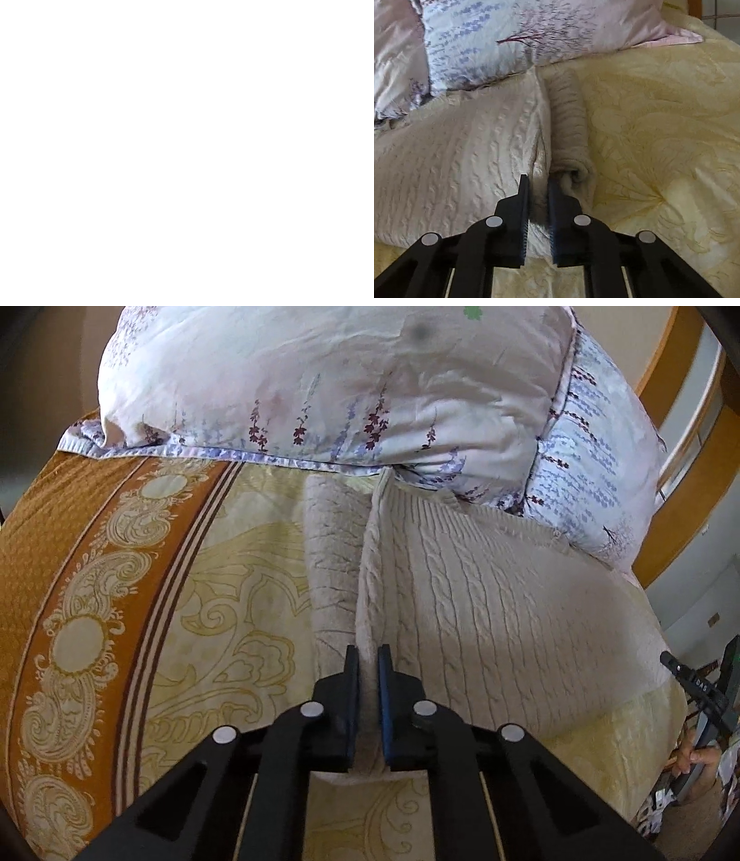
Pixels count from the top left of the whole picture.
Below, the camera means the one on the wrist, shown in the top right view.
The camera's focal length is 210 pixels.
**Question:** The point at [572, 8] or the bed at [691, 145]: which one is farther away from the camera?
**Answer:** The farther one is the point at [572, 8].

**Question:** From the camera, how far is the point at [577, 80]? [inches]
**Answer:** 9.2 in or so.

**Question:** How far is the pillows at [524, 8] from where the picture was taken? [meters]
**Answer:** It's roughly 0.235 m from the lens.

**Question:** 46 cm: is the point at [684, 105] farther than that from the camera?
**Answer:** nope

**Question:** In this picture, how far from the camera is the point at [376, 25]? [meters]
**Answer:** It's roughly 0.233 m from the lens.

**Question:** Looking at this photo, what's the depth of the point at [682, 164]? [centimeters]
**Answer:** Maybe 15.7 cm.

